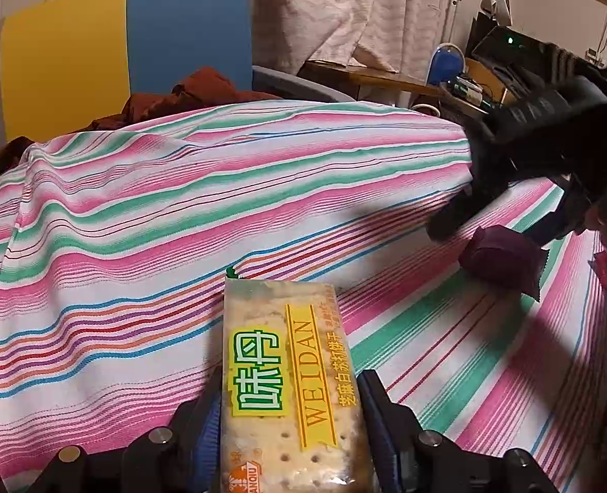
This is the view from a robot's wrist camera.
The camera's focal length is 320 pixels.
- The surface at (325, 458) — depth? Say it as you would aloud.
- Eight centimetres
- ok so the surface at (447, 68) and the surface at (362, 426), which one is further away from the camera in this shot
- The surface at (447, 68)
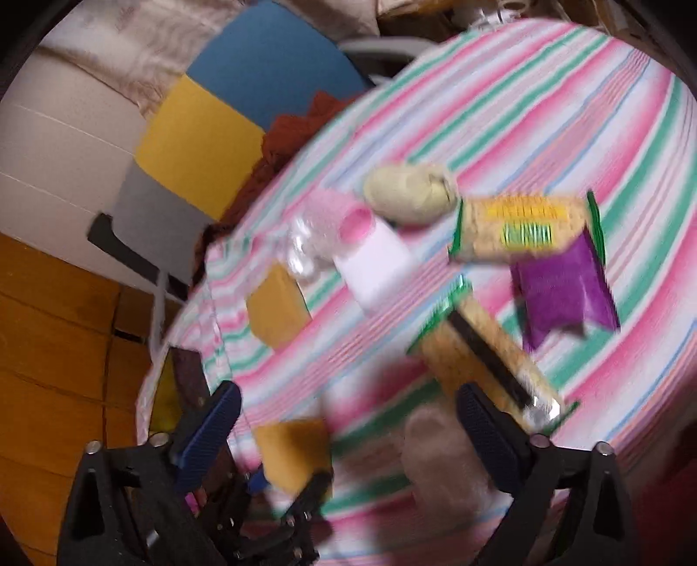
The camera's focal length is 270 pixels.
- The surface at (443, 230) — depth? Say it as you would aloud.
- Nineteen centimetres
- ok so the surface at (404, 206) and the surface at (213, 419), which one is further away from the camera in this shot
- The surface at (404, 206)
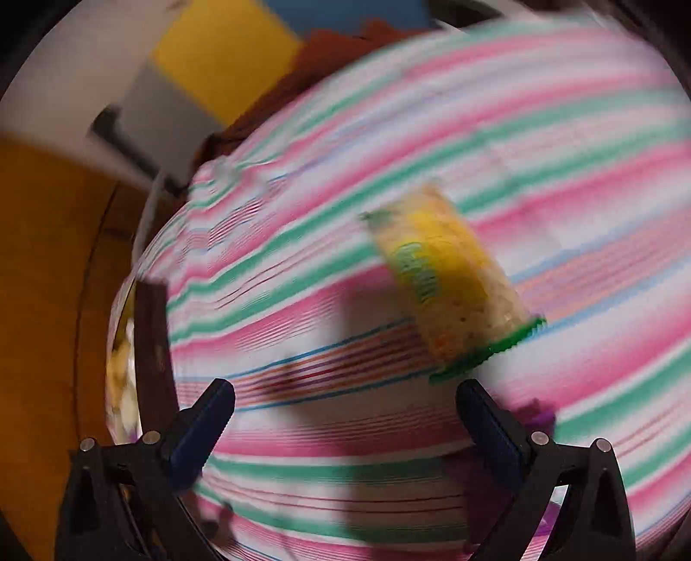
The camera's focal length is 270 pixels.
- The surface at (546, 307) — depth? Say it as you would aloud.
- Ten centimetres
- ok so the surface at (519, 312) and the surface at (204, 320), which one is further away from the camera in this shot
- The surface at (204, 320)
